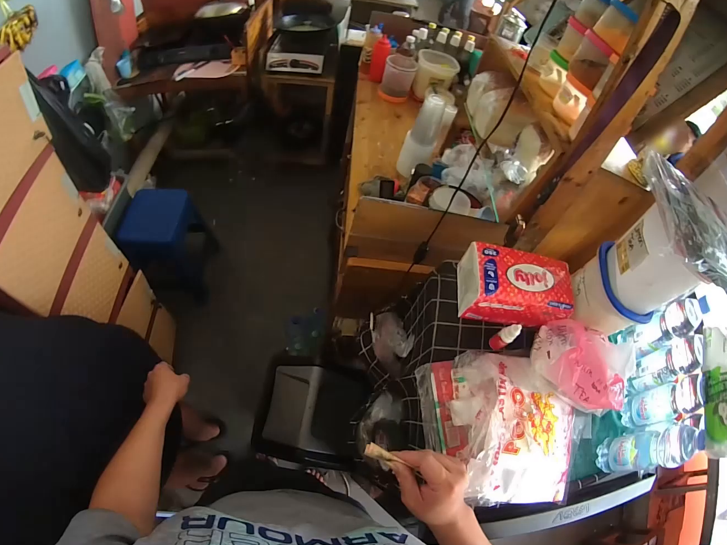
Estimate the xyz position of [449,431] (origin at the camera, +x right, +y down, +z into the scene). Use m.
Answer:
(0.124, 0.226, 0.441)

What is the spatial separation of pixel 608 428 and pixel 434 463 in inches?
16.06

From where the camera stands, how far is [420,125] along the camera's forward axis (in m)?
0.897

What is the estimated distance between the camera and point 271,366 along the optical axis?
987mm

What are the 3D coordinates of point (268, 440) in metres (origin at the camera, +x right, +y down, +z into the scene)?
(-0.258, 0.461, 0.832)

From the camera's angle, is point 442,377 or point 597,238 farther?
point 597,238

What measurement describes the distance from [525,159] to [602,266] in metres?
0.374

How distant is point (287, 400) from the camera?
90.0 centimetres

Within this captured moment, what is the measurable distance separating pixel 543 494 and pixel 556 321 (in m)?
0.283

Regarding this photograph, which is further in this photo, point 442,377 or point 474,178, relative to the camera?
point 474,178

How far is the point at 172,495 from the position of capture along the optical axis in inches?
41.12

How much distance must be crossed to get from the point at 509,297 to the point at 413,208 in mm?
239

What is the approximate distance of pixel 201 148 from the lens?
6.132 feet

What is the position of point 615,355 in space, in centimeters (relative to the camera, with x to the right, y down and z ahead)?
(40.0, 12.7, 41.9)

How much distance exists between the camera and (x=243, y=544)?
20.6cm

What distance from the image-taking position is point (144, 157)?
161.6 centimetres

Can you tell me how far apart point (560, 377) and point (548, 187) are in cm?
30.2

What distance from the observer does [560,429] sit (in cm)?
42.8

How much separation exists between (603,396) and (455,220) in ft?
1.359

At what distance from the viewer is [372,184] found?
945mm
